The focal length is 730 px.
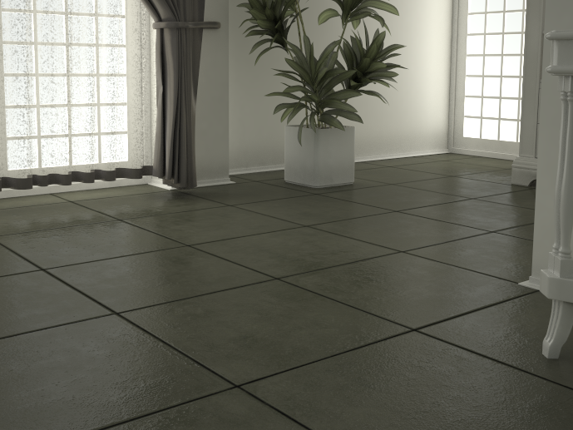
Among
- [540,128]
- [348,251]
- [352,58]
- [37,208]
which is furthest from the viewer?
[352,58]

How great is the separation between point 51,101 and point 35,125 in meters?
0.14

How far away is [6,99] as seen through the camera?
3618 millimetres

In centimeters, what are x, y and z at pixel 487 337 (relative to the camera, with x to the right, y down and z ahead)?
(54, 33, 199)

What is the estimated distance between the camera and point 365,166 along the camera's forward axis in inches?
210

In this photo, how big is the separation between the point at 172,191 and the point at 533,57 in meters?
2.31

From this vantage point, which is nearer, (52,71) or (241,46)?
(52,71)

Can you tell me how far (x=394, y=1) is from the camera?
559 cm

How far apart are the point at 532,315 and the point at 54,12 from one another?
2.76m

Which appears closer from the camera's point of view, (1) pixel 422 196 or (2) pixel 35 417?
(2) pixel 35 417

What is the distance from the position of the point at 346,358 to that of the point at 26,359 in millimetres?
780

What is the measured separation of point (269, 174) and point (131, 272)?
95.7 inches

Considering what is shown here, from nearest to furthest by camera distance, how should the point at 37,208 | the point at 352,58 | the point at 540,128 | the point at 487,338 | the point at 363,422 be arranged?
the point at 363,422
the point at 487,338
the point at 540,128
the point at 37,208
the point at 352,58

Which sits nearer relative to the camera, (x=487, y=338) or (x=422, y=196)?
(x=487, y=338)

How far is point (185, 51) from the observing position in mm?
3892

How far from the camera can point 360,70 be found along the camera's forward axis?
14.4 ft

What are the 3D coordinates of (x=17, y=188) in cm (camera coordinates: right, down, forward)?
(-133, -13, 366)

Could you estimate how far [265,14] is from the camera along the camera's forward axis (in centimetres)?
430

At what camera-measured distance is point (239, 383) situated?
1.69 meters

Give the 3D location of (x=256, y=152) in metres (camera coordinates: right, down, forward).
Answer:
(-0.20, -0.43, 5.01)

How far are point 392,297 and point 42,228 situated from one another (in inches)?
66.8

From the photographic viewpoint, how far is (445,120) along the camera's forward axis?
6.18 meters

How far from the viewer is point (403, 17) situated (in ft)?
18.7
